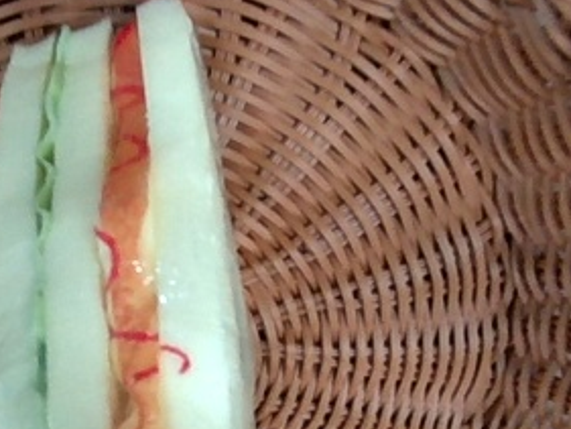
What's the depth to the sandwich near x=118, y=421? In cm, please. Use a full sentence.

The depth of the sandwich near x=118, y=421 is 13.9 centimeters.

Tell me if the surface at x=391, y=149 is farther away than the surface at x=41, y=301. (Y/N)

Y

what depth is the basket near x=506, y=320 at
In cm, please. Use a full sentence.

Looking through the camera, the basket near x=506, y=320 is about 23.6 centimeters away.

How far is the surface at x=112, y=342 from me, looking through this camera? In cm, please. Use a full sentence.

The camera is separated from the surface at x=112, y=342 by 14.7 centimeters.

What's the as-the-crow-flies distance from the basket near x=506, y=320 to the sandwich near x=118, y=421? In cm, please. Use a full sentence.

The basket near x=506, y=320 and the sandwich near x=118, y=421 are 13.5 centimeters apart.

